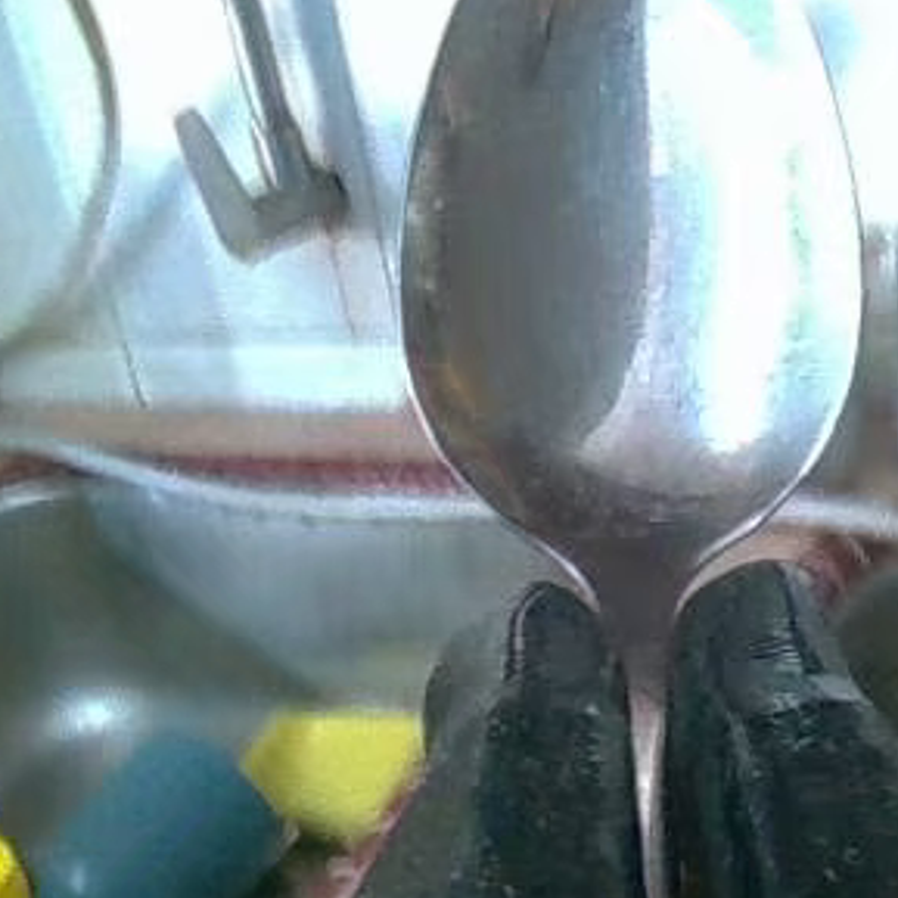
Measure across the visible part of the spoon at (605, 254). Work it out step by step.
Physical span ~ 4.2 cm
Edge pixels: (402, 254), (859, 254)
Span in pixels = 859 - 402 = 457 px
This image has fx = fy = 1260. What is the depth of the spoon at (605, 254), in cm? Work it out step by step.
Depth = focal length * physical span / span in pixels = 1260 * 4.2 / 457 = 11.6 cm
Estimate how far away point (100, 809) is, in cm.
52.8
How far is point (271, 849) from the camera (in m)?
0.553
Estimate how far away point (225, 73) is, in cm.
59.4
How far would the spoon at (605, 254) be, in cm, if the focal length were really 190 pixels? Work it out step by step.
Depth = focal length * physical span / span in pixels = 190 * 4.2 / 457 = 1.7 cm
